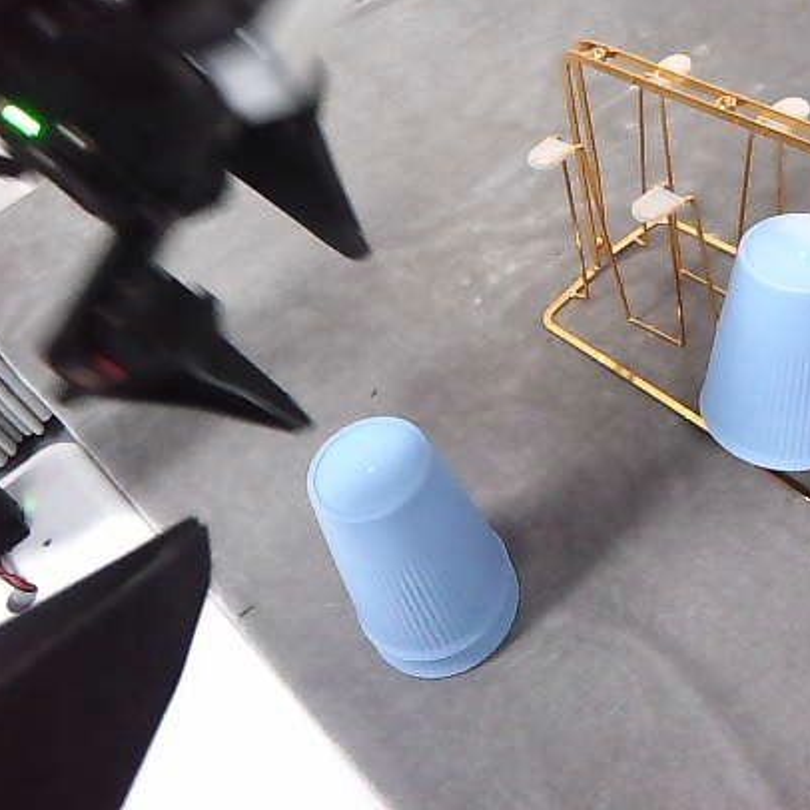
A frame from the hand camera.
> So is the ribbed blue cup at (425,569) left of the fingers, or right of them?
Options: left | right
left
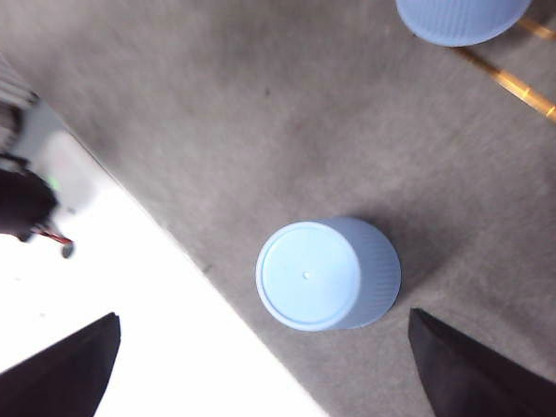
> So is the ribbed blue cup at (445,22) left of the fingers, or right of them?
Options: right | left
right
